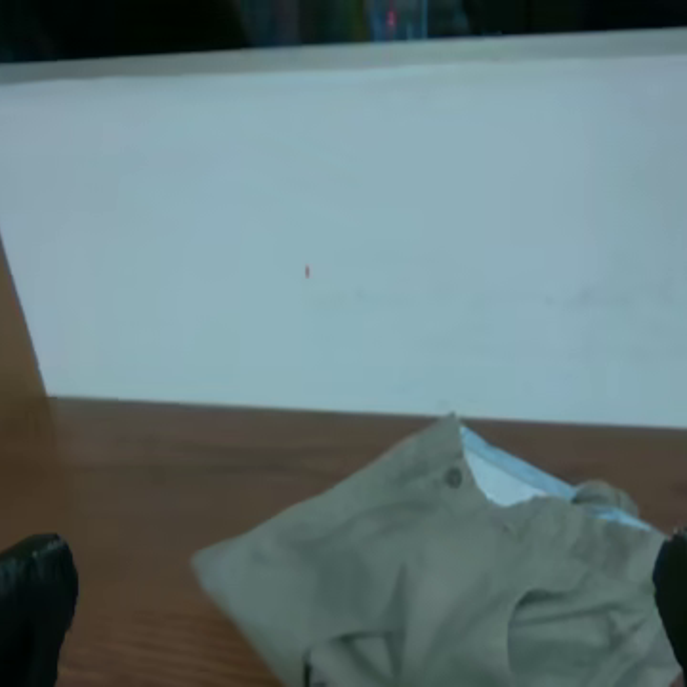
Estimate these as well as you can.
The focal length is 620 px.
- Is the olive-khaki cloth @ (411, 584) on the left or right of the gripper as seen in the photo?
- Right.
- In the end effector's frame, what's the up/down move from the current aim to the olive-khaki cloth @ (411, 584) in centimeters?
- 24.4 cm down.
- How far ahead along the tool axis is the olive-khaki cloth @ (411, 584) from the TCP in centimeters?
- 22.1 cm.
